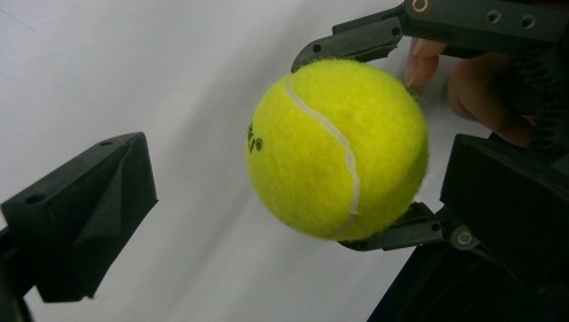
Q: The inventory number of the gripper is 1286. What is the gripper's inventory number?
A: 1286
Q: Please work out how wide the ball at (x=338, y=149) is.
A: 60 mm
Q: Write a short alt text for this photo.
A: A yellow-green tennis ball held between black gripper fingers above a pale surface.
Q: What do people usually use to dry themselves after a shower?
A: A towel.
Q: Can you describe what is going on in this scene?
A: A fuzzy yellow-green tennis ball with a pale curved seam sits between black mechanical fingers. Part of a person's hand shows at the right, next to the dark hardware. The background is a plain, whitish surface with soft shadows.
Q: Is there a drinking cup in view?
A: No, there's no cup.
